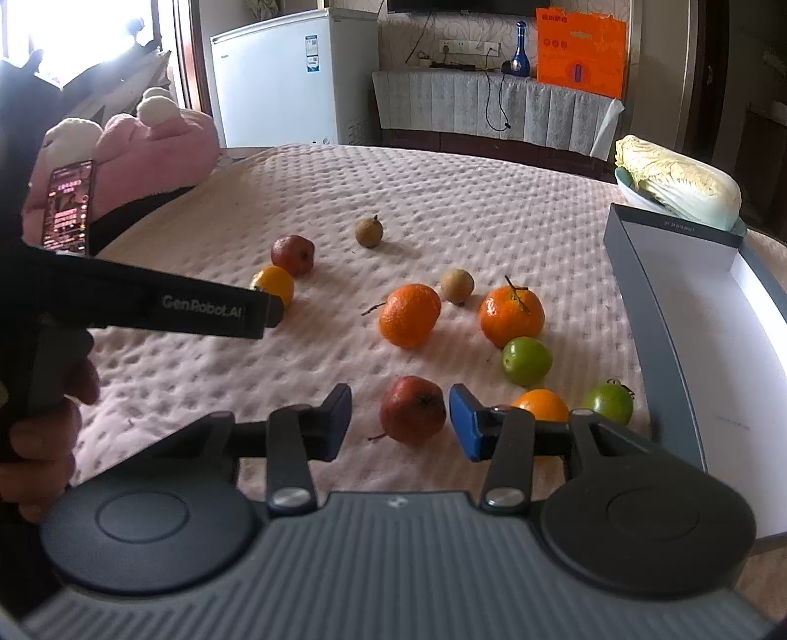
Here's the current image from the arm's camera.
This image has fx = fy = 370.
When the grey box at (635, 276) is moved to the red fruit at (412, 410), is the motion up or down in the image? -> Down
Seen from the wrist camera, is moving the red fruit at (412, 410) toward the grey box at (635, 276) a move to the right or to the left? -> Right
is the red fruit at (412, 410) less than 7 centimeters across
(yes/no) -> Yes
